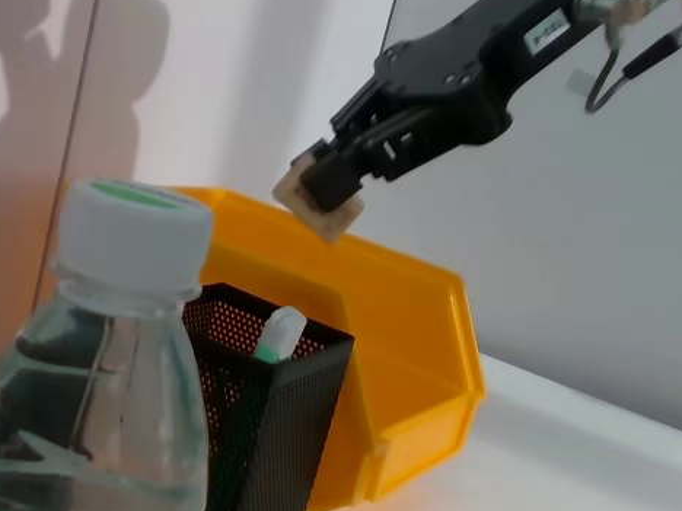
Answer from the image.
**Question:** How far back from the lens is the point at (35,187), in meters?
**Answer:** 0.505 m, roughly.

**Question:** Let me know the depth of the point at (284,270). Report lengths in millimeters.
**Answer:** 408 mm or so.

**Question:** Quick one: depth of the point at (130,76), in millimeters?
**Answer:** About 542 mm.

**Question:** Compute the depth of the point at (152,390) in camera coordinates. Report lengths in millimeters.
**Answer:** 192 mm from the camera.

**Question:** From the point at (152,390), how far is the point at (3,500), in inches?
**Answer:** Roughly 1.4 in in a straight line.

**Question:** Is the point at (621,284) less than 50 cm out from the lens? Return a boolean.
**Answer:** False

